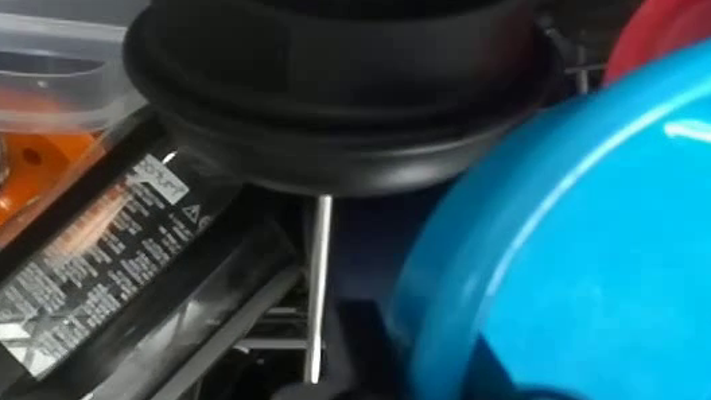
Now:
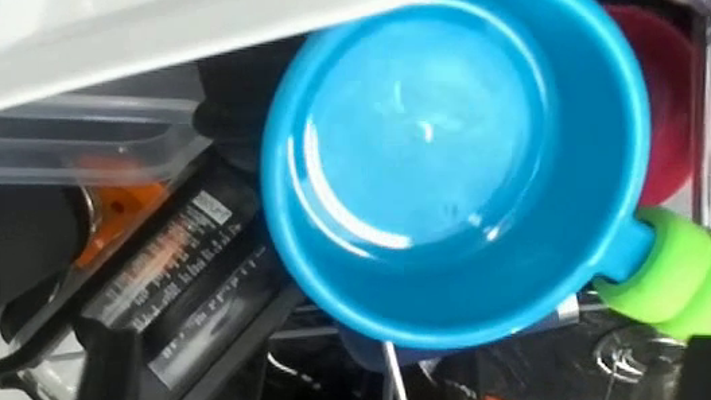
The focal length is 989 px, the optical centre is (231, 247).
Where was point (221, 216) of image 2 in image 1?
[173, 192]
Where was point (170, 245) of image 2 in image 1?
[97, 227]
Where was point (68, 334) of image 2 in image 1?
out of view
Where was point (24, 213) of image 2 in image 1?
out of view
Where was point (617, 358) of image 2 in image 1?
hidden
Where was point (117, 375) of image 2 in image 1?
on the gripper
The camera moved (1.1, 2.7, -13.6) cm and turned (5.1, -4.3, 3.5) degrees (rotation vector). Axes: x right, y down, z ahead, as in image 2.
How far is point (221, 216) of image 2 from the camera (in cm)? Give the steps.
Match in image 1: (173, 192)
Lens distortion: small
Without the rotation = (173, 192) rotated by (-5.1, 4.3, -3.5) degrees = (247, 281)
Disparity in y = 281 − 216 = 65 px
Pixels from centre = 281 − 247 = 34 px
Depth = (focal length × move down − pixels from centre × move ahead) ÷ disparity = (989 × 2.7 − 34 × (-13.6)) ÷ 65 = (2670.3 − (-462.4)) ÷ 65 = 3132.7 ÷ 65 = 48.2 cm
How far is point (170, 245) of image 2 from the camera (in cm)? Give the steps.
Match in image 1: (97, 227)
Lens distortion: small
Without the rotation = (97, 227) rotated by (-5.1, 4.3, -3.5) degrees = (173, 321)
Disparity in y = 321 − 245 = 76 px
Pixels from centre = 321 − 247 = 74 px
Depth = (focal length × move down − pixels from centre × move ahead) ÷ disparity = (989 × 2.7 − 74 × (-13.6)) ÷ 76 = (2670.3 − (-1006.4)) ÷ 76 = 3676.7 ÷ 76 = 48.4 cm
